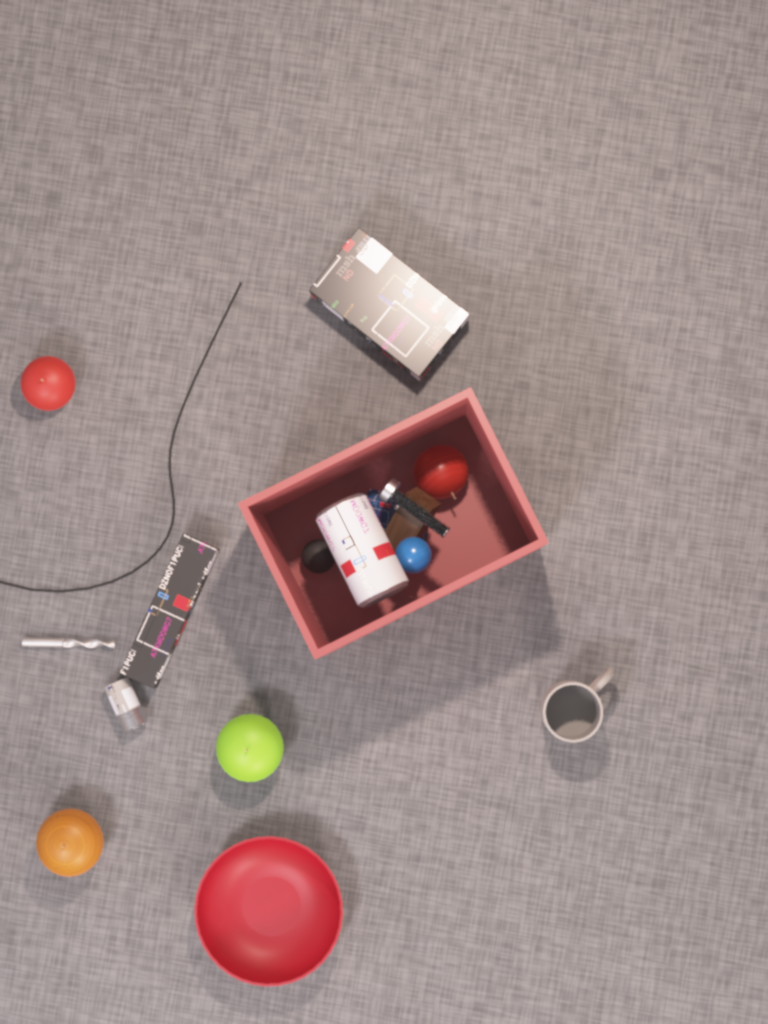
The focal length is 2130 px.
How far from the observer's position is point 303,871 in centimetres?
264.5

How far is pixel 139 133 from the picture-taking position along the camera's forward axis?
2702mm

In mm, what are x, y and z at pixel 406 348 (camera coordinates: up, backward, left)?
(201, -2616, -28)

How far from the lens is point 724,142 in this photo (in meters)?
2.680

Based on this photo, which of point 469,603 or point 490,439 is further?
point 469,603

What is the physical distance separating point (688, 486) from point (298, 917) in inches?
28.48

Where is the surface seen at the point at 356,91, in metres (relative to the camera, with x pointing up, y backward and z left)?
(0.532, -2.697, 0.035)

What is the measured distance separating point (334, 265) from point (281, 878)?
2.500 ft

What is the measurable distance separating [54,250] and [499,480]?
63.4cm

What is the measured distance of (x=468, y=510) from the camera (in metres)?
2.666

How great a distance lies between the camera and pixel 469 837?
8.695ft

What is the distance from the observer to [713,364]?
8.754ft

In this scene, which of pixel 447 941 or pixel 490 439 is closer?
pixel 490 439

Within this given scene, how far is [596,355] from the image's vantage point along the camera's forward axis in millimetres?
2673

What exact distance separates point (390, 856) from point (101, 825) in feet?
1.191

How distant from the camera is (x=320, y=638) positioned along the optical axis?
2.584 metres

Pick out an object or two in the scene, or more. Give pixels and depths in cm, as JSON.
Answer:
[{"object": "can", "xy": [362, 550], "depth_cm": 247.8}, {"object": "bolt", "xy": [412, 507], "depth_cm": 251.5}]
